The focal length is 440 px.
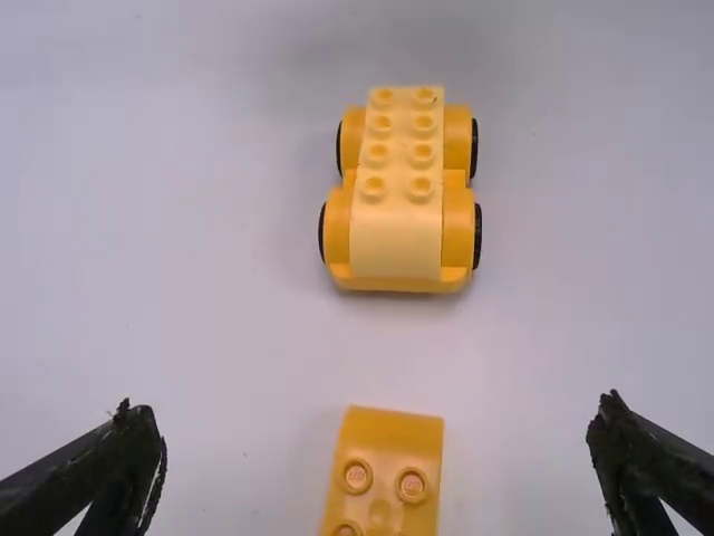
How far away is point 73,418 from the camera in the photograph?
16.4 centimetres

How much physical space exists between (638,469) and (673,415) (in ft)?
0.29

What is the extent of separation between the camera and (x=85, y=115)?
0.26m

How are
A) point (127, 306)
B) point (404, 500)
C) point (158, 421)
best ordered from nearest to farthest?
1. point (158, 421)
2. point (404, 500)
3. point (127, 306)

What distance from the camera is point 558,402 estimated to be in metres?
0.15

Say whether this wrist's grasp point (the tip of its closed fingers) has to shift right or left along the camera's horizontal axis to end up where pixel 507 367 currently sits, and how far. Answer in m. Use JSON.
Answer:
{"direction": "right", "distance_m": 0.051}

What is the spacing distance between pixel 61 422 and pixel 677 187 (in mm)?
273

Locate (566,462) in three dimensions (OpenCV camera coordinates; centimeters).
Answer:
(6.5, 6.2, 14.1)

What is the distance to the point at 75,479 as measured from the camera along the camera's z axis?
0.07 meters

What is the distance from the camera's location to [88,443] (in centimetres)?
7.5

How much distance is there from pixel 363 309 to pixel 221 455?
7.4cm

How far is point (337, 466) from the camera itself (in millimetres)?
126

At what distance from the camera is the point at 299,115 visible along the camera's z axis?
0.24 meters

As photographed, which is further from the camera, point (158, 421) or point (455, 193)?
point (455, 193)

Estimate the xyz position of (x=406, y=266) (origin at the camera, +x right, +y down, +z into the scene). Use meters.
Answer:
(0.014, -0.002, 0.155)

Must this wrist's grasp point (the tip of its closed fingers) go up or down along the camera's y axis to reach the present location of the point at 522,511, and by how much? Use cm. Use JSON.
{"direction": "down", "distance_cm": 4.0}

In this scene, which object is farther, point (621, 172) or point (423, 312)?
point (621, 172)

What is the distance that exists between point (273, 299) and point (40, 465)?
117mm

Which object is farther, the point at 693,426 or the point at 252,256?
the point at 252,256

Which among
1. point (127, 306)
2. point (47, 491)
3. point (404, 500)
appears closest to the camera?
point (47, 491)

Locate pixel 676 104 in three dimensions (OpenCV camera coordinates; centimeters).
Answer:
(15.6, -8.5, 21.8)

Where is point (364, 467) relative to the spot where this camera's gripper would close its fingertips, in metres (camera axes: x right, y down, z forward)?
(-0.001, 0.021, 0.029)

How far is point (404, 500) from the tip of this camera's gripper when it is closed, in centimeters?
3.8

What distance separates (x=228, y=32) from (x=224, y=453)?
0.27 meters

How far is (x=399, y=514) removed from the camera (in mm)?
119

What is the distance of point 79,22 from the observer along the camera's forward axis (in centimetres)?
31.8

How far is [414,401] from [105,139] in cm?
22.6
